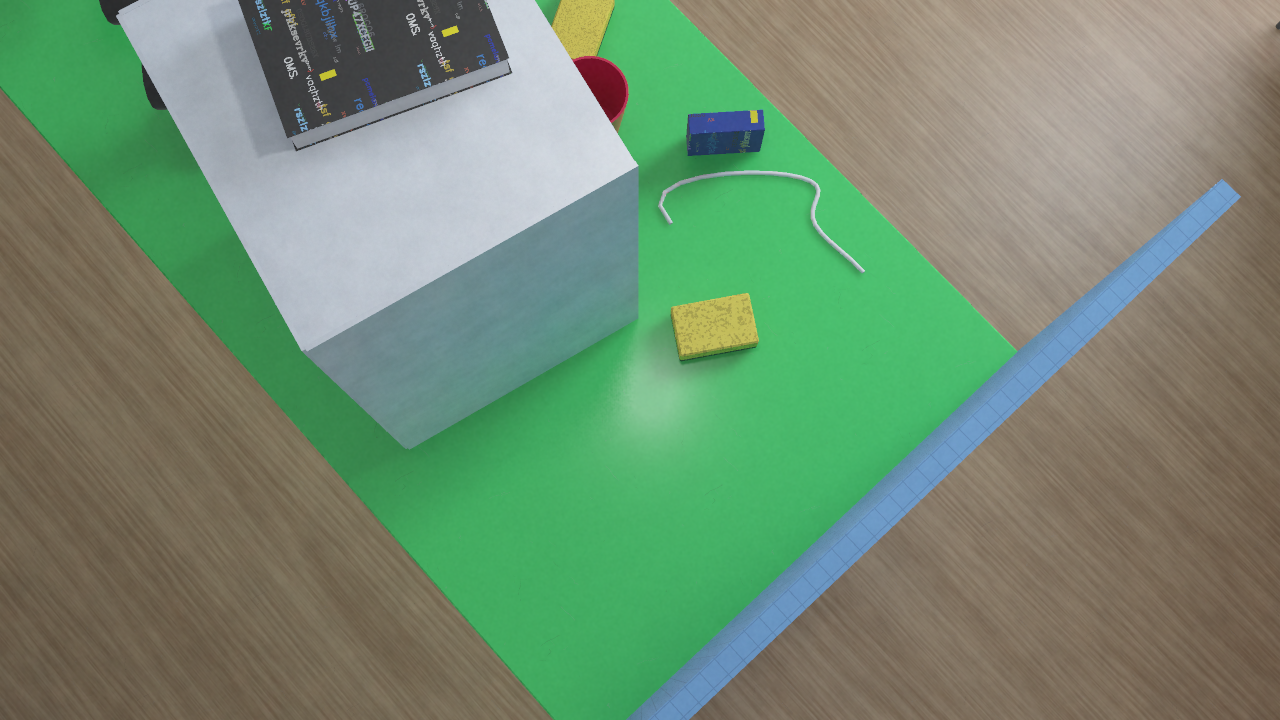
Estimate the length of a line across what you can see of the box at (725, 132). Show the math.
Actual size ≈ 9.1 cm
Endpoints: (686, 135), (764, 130)
Apparent size = √((764 - 686)² + (135 - 130)²) = 78 px
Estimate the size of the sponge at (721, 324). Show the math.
Actual size ≈ 9.5 cm
Endpoints: (674, 334), (753, 319)
Apparent size = √((753 - 674)² + (334 - 319)²) = 80 px
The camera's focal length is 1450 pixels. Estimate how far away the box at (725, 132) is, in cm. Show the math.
Depth = focal length · actual size / apparent size = 1450 · 9.1 / 78 = 169.2 cm
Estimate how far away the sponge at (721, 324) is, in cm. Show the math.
Depth = focal length · actual size / apparent size = 1450 · 9.5 / 80 = 172.2 cm
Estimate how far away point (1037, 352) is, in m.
1.115
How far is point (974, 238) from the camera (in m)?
2.620
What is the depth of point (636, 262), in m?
1.490
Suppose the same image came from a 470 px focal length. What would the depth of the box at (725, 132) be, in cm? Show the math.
Depth = focal length · actual size / apparent size = 470 · 9.1 / 78 = 54.8 cm
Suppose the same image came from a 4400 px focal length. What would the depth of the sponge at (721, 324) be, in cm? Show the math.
Depth = focal length · actual size / apparent size = 4400 · 9.5 / 80 = 522.5 cm
